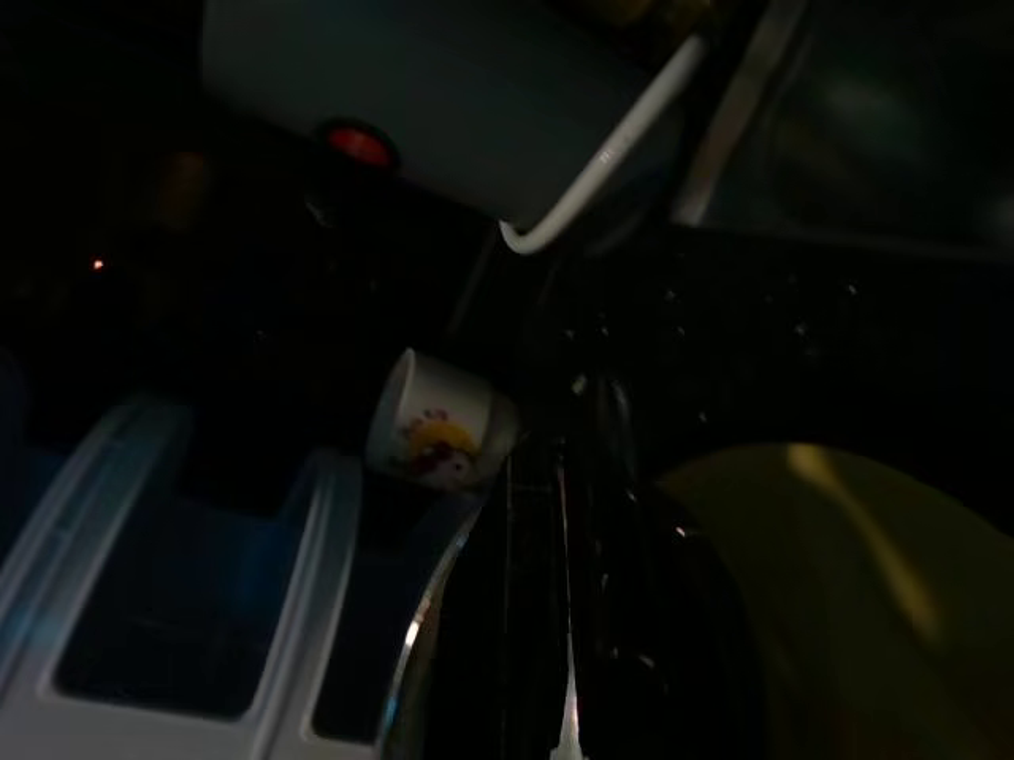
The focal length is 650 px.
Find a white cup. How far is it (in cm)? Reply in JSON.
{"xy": [441, 428], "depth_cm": 40.9}
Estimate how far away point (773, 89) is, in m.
0.360
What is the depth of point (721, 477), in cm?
17.6
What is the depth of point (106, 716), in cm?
25.1
